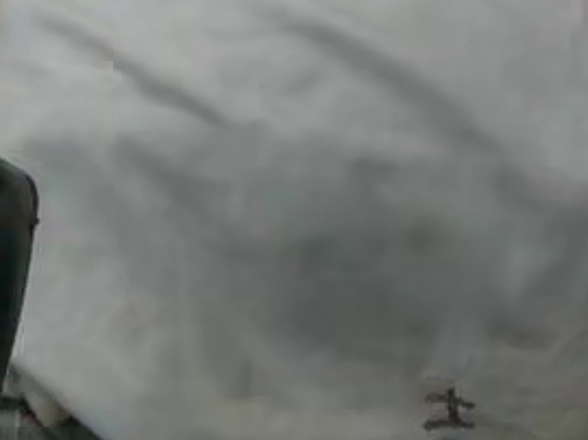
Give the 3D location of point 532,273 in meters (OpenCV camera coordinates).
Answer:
(0.077, 0.017, 0.291)

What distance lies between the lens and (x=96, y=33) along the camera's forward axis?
0.297 m

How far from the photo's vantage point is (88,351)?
11.17 inches

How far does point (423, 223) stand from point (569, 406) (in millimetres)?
85

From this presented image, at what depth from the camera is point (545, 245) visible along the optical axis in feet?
0.943

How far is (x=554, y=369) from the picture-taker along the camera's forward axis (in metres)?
0.306

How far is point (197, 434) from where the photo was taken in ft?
0.961

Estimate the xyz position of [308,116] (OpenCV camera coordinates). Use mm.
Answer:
(4, -33, 281)

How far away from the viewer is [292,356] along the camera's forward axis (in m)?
0.304

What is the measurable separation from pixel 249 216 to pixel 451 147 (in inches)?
2.69

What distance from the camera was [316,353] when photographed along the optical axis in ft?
1.003

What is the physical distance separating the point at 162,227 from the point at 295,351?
62 mm

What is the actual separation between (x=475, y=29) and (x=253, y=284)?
111mm

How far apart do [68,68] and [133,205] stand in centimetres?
5.3

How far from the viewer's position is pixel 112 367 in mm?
285

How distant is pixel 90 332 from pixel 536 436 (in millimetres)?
159

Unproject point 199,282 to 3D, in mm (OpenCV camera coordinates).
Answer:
(-31, 20, 291)

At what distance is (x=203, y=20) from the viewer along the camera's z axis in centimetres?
29.1
